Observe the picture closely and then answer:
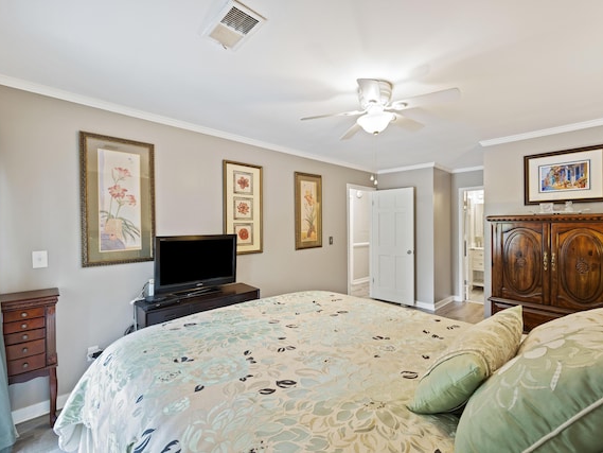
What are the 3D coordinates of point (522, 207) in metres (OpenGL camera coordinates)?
(2.53, 0.22, -3.32)

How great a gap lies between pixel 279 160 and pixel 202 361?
9.98 ft

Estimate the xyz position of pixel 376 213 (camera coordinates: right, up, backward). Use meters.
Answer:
(1.41, 0.24, -5.50)

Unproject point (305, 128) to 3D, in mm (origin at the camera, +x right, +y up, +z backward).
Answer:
(52, 1050, -3219)

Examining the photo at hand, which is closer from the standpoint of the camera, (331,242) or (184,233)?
(184,233)

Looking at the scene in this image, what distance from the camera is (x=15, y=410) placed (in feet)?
7.39

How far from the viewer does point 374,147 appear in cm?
400

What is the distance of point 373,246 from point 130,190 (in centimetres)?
409

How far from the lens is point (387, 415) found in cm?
91

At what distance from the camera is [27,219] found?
7.61 feet

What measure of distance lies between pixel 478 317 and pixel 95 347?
4845 millimetres

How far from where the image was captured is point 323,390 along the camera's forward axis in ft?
3.50

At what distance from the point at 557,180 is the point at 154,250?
4.18 meters

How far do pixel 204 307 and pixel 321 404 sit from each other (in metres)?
2.05

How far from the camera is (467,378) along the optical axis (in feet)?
2.76

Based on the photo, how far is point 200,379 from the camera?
117cm

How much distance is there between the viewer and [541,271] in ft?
9.08

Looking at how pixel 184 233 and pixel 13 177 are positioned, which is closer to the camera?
pixel 13 177

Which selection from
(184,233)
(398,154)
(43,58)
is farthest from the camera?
(398,154)

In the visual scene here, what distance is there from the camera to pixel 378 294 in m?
5.52

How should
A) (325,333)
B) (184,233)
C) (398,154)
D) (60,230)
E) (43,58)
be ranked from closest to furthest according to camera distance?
1. (325,333)
2. (43,58)
3. (60,230)
4. (184,233)
5. (398,154)

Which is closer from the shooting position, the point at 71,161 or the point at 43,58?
the point at 43,58

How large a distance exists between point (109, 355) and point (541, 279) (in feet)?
11.4
